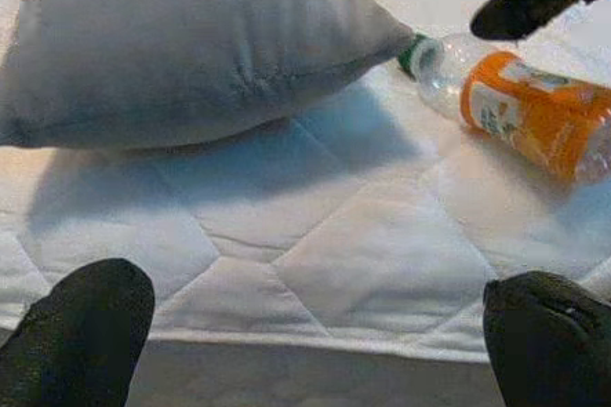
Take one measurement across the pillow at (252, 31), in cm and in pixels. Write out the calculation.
Real size: about 23.0 cm
Opposite edges: (14, 31), (408, 31)
Apparent size = 408 - 14 = 394 px
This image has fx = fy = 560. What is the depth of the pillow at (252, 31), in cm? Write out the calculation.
Depth = focal length * real size / apparent size = 560 * 23.0 / 394 = 32.7 cm
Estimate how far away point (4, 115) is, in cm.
32.3
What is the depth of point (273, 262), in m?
0.368
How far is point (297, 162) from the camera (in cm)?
38.9
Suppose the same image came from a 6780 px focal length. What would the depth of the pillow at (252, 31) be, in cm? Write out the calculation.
Depth = focal length * real size / apparent size = 6780 * 23.0 / 394 = 395.8 cm
